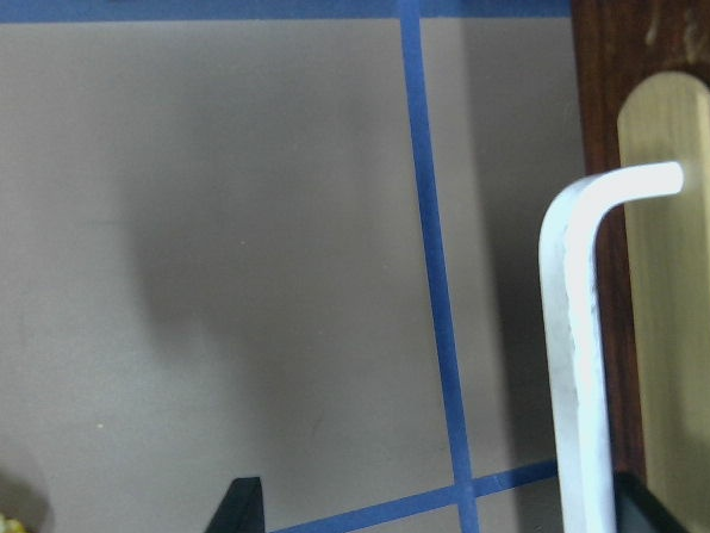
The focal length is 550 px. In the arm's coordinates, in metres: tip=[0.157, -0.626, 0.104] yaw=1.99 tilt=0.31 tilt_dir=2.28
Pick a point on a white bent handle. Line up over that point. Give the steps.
White bent handle: pixel (578, 359)
Going straight down, the gripper lands at: (345, 404)
Offset right in the picture ≈ 0.021 m
Offset up in the picture ≈ 0.041 m
Picture right, in the arm's axes = (cos(yaw), sin(yaw)) = (cos(1.99), sin(1.99)) = (-0.407, 0.913)
Picture up, in the arm's axes = (-sin(yaw), cos(yaw)) = (-0.913, -0.407)
Move = offset right × picture right + offset up × picture up = 0.021 × (-0.407, 0.913) + 0.041 × (-0.913, -0.407) = (-0.046, 0.002) m
Target = tip + move = (0.157, -0.626) + (-0.046, 0.002) = (0.111, -0.624) m
Length of the move = √((-0.046)² + 0.002²) = 0.046 m
Already lined up (within 0.02 m)? 0.046 ≥ 0.02, so no
